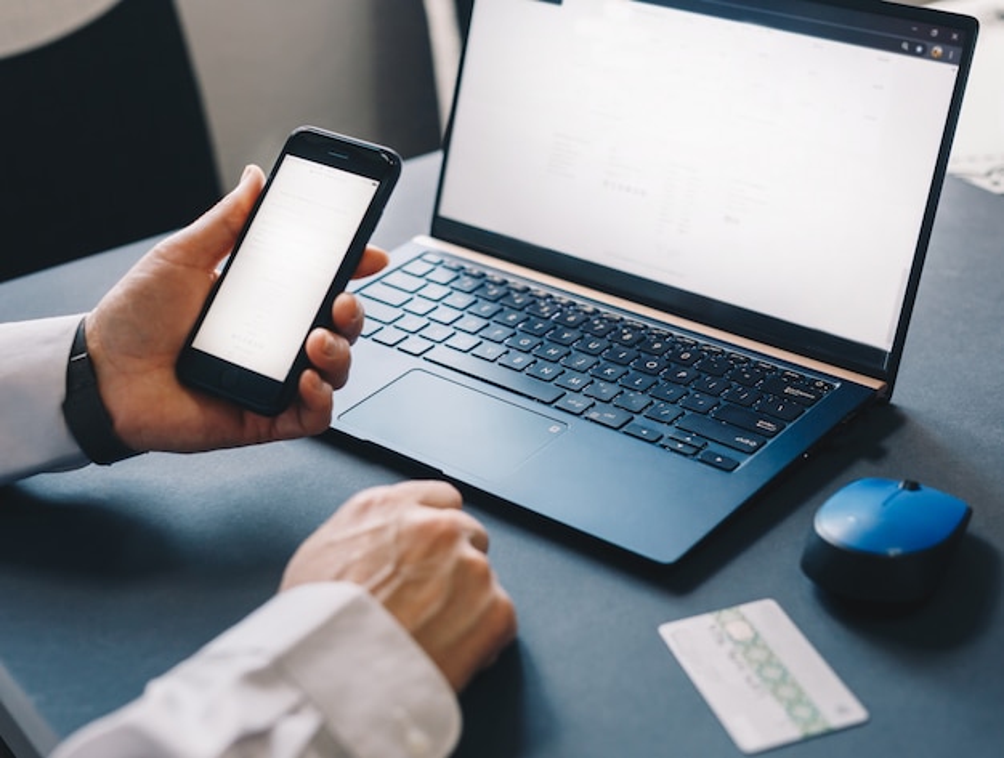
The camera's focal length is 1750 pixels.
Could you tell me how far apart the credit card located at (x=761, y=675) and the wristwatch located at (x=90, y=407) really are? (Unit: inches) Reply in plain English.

The straight-line distance between the credit card located at (x=761, y=675) and the wristwatch located at (x=90, y=407) is 13.4 in.

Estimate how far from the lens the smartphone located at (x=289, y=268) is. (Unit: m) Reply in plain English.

Seen from the camera, the smartphone located at (x=289, y=268) lies at a depth of 0.835 m.

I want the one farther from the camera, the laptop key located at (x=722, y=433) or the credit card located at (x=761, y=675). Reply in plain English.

Comparing the credit card located at (x=761, y=675) and the laptop key located at (x=722, y=433), the more distant object is the laptop key.

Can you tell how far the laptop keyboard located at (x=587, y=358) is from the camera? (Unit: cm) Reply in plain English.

The depth of the laptop keyboard located at (x=587, y=358) is 88.3 cm.

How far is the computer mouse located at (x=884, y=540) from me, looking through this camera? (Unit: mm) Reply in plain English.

Relative to the camera, the computer mouse located at (x=884, y=540) sits at a depth of 714 mm.

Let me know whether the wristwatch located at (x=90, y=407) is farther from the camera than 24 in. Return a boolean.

True

